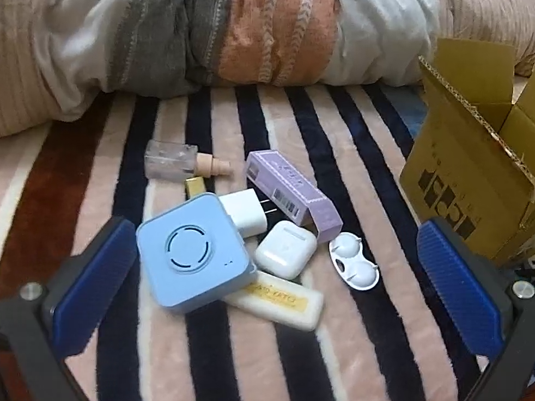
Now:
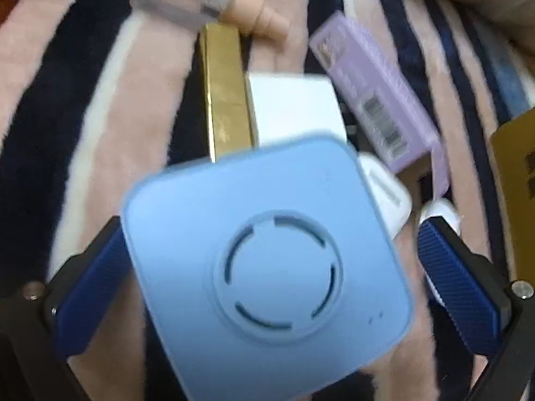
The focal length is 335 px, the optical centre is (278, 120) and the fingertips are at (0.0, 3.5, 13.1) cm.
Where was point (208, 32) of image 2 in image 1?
[188, 183]
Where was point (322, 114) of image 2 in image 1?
[250, 208]
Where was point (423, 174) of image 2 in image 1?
[311, 221]
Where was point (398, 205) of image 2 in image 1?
[303, 240]
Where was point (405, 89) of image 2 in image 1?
[298, 179]
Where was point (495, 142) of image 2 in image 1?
[401, 181]
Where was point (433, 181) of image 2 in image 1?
[315, 223]
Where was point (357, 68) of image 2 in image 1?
[266, 178]
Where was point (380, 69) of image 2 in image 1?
[276, 175]
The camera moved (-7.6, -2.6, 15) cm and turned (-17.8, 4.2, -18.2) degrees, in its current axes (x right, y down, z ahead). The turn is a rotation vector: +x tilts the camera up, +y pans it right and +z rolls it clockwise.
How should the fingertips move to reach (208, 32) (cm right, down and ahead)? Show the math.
Same point in image 1: (188, 183)
Lens distortion: too large to triangulate
Depth ≈ 15.9 cm
Right of the camera ≈ -3.4 cm
Down from the camera ≈ -4.4 cm
Offset = (right, down, depth) - fingertips = (-3.4, -4.4, 15.9) - (0.0, 3.5, 13.1) = (-3.4, -7.9, 2.8) cm
Between the fingers? no
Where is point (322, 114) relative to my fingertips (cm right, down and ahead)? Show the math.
Same point in image 1: (250, 208)
Lens distortion: small
With the camera's turn undone = (250, 208) rotated by (17.8, -4.2, 18.2) degrees = (217, 87)
Disparity in x = 217 - 322 = -105 px
Pixels from centre = 217 - 278 = -61 px
Depth = (focal length · move right - pixels from centre · move ahead) / disparity = (335 · (-7.6) - (-61) · 15) / (-105) = (-2546 - (-915)) / (-105) = -1631 / (-105) = 15.5 cm
Right of the camera = (x - centre x) · depth / focal length = (322 - 278) · 15.5 / 335 = 2.0 cm
Down from the camera = (y - centre y) · depth / focal length = (114 - 120) · 15.5 / 335 = -0.3 cm
Offset = (right, down, depth) - fingertips = (2.0, -0.3, 15.5) - (0.0, 3.5, 13.1) = (2.0, -3.8, 2.4) cm
Between the fingers? no
